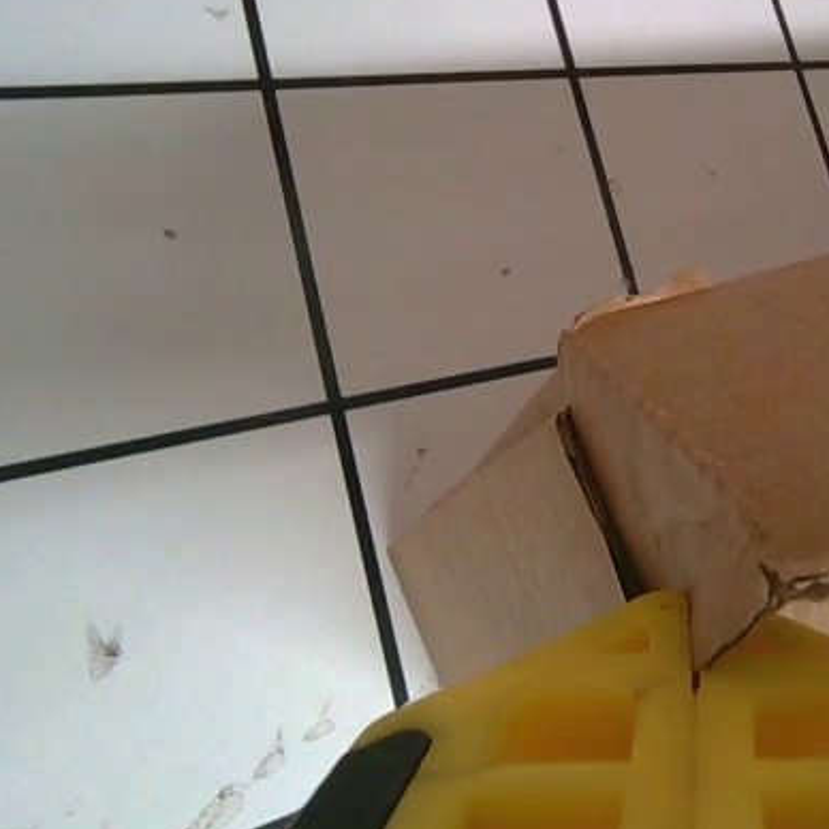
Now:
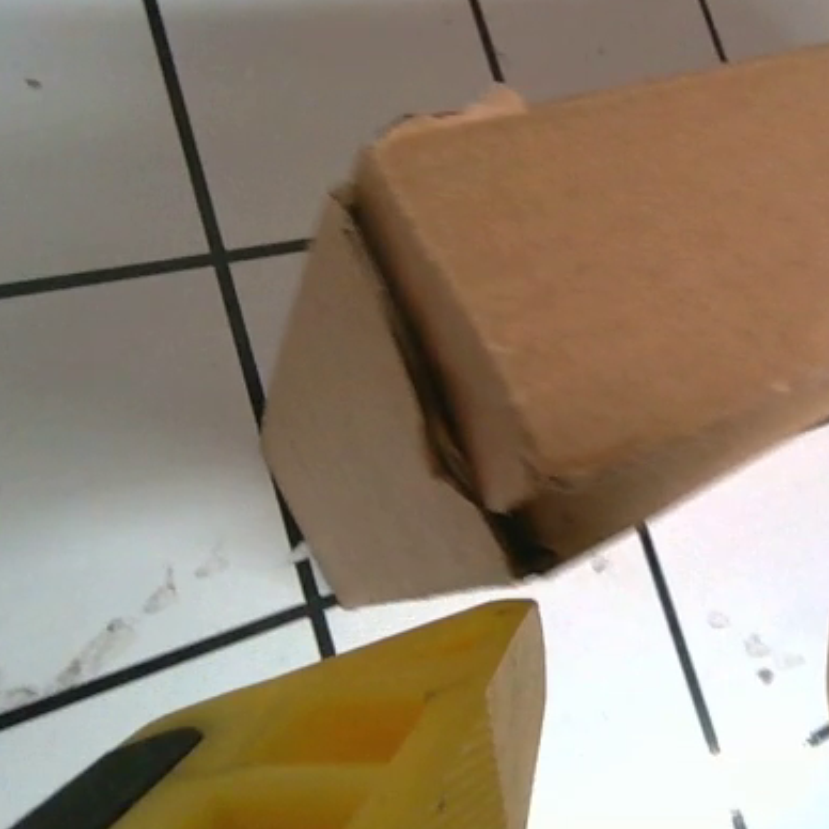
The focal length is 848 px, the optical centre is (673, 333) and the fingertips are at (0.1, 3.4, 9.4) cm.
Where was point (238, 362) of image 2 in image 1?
[350, 513]
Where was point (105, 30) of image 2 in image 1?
[237, 177]
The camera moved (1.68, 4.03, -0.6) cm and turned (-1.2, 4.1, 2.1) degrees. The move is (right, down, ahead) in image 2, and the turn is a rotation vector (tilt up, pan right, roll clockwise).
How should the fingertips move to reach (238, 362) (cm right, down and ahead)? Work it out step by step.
Match in image 1: (350, 513)
Lens distortion: small
Corrected for the turn = (350, 513) rotated by (1.2, -4.1, -2.1) degrees = (287, 513)
Disparity in y = 513 - 362 = 151 px
Pixels from centre = 513 - 333 = 180 px
Depth = (focal length * move down - pixels from centre * move ahead) / disparity = (848 * 4.03 - 180 * (-0.6)) / 151 = (3417.44 - (-108)) / 151 = 3525.44 / 151 = 23.3 cm
Right of the camera = (x - centre x) * depth / focal length = (238 - 673) * 23.3 / 848 = -12.0 cm
Down from the camera = (y - centre y) * depth / focal length = (362 - 333) * 23.3 / 848 = 0.8 cm
Offset = (right, down, depth) - fingertips = (-12.0, 0.8, 23.3) - (0.1, 3.4, 9.4) = (-12.1, -2.6, 13.9) cm
Between the fingers? no
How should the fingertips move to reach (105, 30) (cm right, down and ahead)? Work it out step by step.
Match in image 1: (237, 177)
Lens distortion: small
Corrected for the turn = (237, 177) rotated by (1.2, -4.1, -2.1) degrees = (149, 170)
Disparity in y = 170 - 30 = 140 px
Pixels from centre = 170 - 333 = -163 px
Depth = (focal length * move down - pixels from centre * move ahead) / disparity = (848 * 4.03 - (-163) * (-0.6)) / 140 = (3417.44 - 97.8) / 140 = 3319.64 / 140 = 23.7 cm
Right of the camera: about -16.1 cm
Down from the camera: about -8.6 cm
Offset = (right, down, depth) - fingertips = (-16.1, -8.6, 23.7) - (0.1, 3.4, 9.4) = (-16.2, -12.0, 14.3) cm
Between the fingers? no
